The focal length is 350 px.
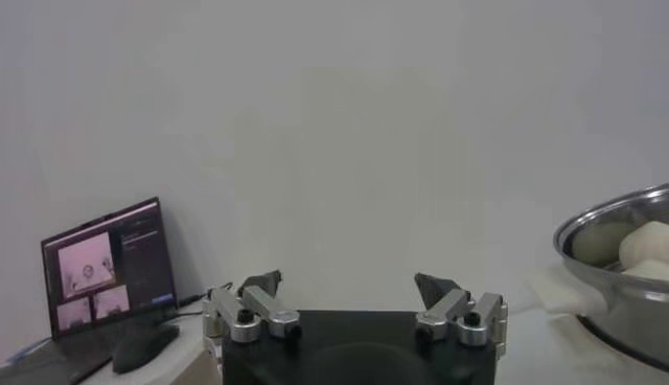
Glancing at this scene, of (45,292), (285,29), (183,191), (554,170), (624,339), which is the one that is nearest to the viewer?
(624,339)

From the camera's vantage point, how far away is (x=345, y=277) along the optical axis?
716mm

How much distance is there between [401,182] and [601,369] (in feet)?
1.390

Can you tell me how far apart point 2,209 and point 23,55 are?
0.393 metres

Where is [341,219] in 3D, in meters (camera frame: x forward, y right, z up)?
(0.707, 0.010, -0.051)

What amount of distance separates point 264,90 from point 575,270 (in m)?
0.613

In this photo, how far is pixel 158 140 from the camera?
0.773 meters

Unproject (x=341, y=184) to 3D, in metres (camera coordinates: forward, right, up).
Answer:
(0.700, 0.010, 0.019)

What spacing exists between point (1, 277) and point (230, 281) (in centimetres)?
66.1

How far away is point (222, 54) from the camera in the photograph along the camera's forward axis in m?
0.724

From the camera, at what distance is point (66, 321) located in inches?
32.06

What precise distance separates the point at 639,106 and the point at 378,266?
53.7 cm

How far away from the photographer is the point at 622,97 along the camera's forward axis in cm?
58.7

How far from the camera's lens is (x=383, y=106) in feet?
2.197

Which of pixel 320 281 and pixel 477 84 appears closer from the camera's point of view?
pixel 477 84

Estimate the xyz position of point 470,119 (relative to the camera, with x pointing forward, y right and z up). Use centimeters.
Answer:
(64.1, 25.2, 13.8)

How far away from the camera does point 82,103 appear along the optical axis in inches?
31.66

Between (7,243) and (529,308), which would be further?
(7,243)

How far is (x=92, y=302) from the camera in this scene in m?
0.797

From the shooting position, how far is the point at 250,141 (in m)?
0.731

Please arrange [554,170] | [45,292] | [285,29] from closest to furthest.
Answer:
[554,170] < [285,29] < [45,292]

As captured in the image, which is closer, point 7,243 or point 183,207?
point 183,207

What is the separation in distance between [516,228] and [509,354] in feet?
0.728
